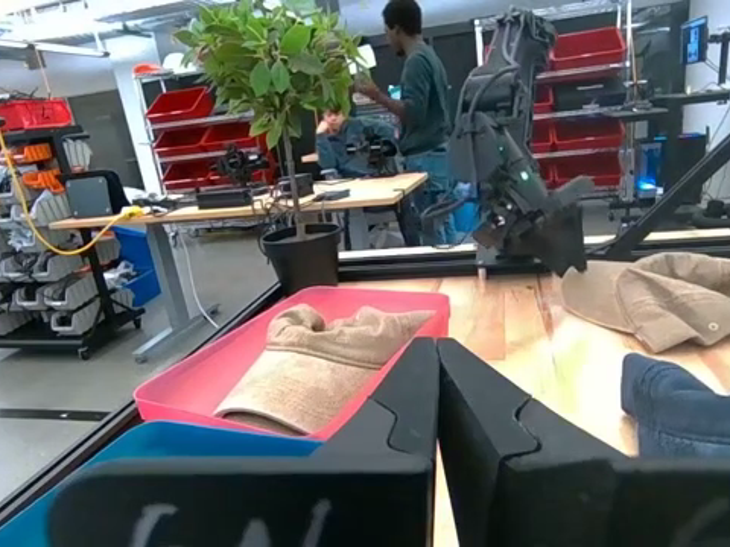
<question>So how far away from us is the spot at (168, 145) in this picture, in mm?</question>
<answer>4697 millimeters</answer>
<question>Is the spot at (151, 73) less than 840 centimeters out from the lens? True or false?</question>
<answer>True</answer>
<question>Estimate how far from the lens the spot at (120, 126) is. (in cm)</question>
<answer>506.7 centimeters</answer>
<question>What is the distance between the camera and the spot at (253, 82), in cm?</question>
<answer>66.0 centimeters</answer>
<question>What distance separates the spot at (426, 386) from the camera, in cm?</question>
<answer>7.9 centimeters</answer>
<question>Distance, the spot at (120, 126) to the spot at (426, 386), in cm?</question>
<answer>575.6 centimeters</answer>
